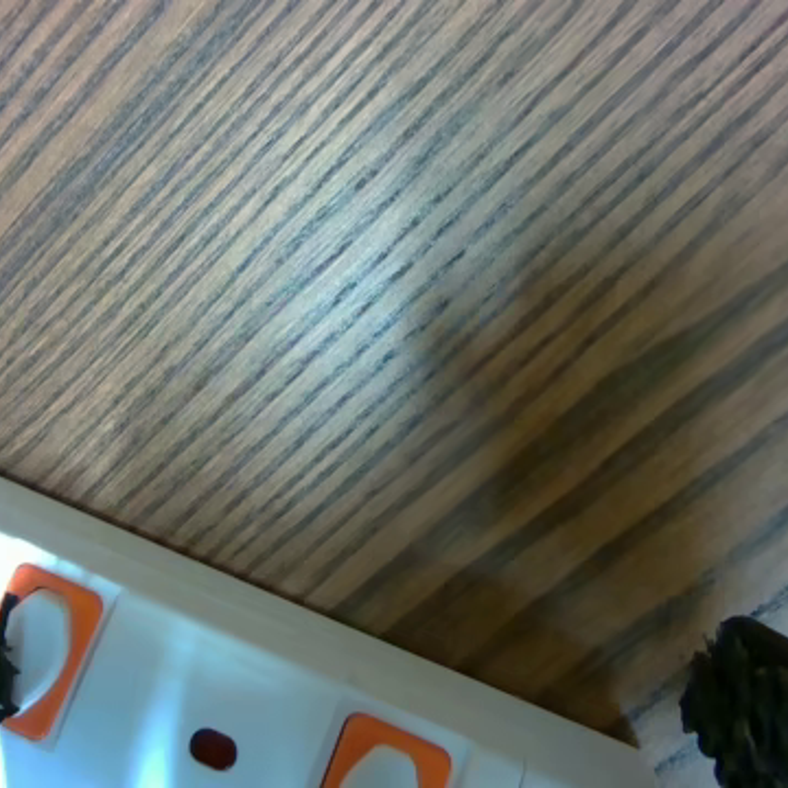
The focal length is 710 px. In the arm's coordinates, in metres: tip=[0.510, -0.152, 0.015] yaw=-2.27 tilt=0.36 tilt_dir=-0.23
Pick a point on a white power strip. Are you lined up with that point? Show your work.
White power strip: pixel (206, 657)
Going straight down, the gripper lands at: (388, 595)
Gap right in the image: about -0.024 m
Gap up in the image: about -0.003 m
Image right, in the arm's axes = (cos(yaw), sin(yaw)) = (cos(-2.27), sin(-2.27)) = (-0.644, -0.765)
Image up, in the arm's axes = (-sin(yaw), cos(yaw)) = (0.765, -0.644)
Move = gap right * image right + gap up * image up = -0.024 * (-0.644, -0.765) + (-0.003) * (0.765, -0.644) = (0.013, 0.020) m
New position = tip + move = (0.510, -0.152) + (0.013, 0.020) = (0.523, -0.132) m
Length of the move = sqrt(0.013^2 + 0.020^2) = 0.024 m
Lined up (within 0.02 m)? 0.024 >= 0.02, so no
